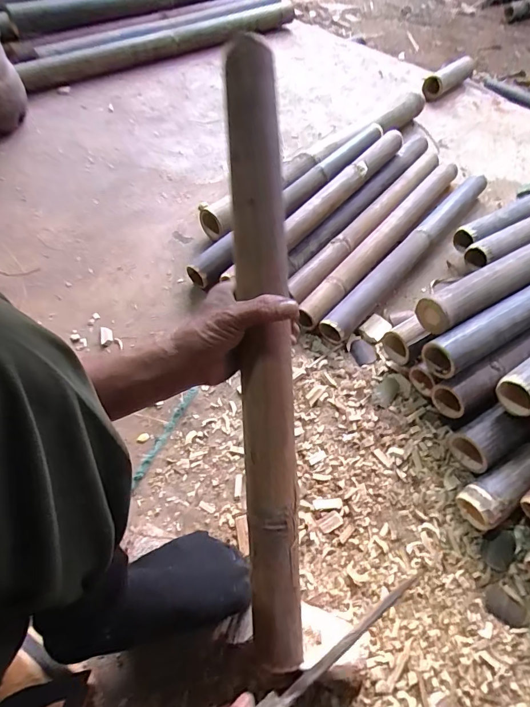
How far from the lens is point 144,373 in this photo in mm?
382

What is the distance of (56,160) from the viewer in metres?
1.020

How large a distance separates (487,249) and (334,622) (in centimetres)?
71.1

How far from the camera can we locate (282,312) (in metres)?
0.381

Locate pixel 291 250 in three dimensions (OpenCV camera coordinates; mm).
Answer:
(55, -213, 816)

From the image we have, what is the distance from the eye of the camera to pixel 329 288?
787 mm

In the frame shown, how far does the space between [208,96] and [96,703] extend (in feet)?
4.822

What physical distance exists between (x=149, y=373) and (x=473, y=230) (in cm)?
76.9

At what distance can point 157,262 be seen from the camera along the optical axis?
0.883 metres

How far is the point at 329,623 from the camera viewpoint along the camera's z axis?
0.501 m

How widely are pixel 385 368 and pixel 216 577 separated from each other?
45.5 centimetres

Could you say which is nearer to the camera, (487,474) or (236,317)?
(236,317)

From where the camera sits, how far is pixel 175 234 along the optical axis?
2.986ft

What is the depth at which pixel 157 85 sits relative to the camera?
3.966ft

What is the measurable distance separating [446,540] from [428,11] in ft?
8.728

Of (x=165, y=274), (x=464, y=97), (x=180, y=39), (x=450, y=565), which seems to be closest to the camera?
(x=450, y=565)

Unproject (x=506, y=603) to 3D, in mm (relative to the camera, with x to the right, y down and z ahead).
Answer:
(329, 340, 538)

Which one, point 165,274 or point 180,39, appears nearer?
point 165,274

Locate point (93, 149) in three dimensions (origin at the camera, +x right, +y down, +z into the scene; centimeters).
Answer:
(-45.6, -54.4, 105.4)

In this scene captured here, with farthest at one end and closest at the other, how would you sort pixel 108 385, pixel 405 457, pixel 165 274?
1. pixel 165 274
2. pixel 405 457
3. pixel 108 385

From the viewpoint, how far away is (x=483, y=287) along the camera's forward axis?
2.117 ft

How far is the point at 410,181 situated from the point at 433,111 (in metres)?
0.453
